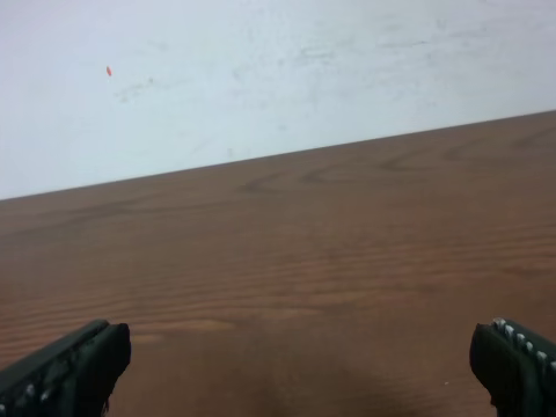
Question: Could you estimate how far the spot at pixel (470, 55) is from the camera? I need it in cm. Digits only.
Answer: 55.7

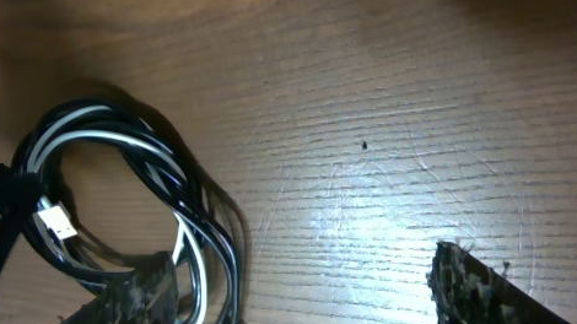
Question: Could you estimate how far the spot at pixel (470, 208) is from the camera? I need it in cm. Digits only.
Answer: 16.9

